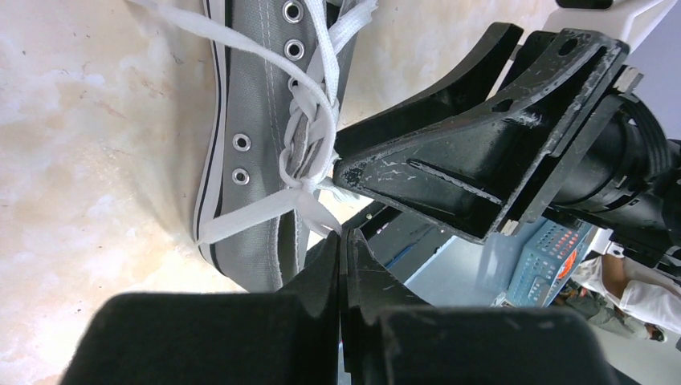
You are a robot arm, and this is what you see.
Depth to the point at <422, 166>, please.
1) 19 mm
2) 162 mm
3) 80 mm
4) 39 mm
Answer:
2
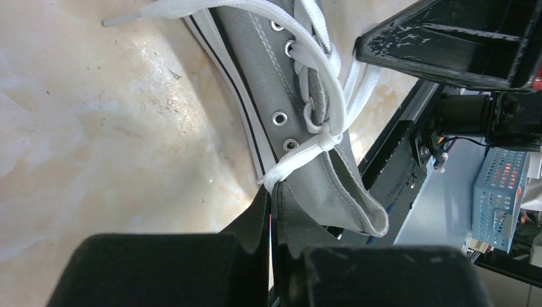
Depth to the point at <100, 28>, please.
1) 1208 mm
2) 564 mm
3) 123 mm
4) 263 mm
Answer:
3
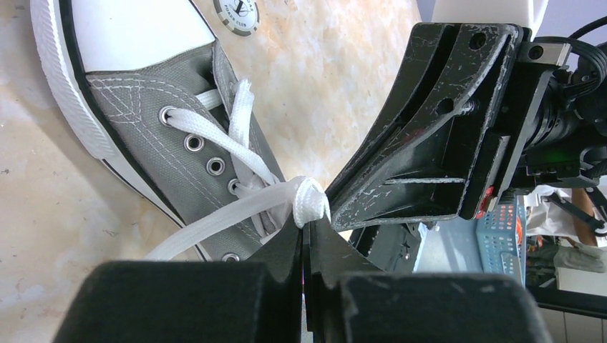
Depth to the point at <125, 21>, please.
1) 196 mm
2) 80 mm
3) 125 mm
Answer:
3
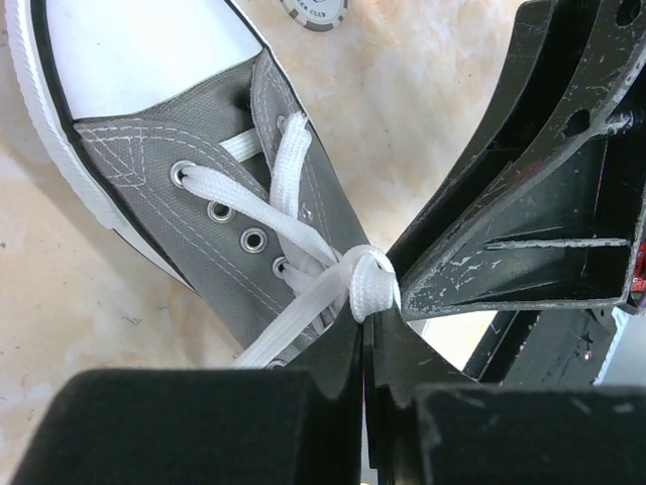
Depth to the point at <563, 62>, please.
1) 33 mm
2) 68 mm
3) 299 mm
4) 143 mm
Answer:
4
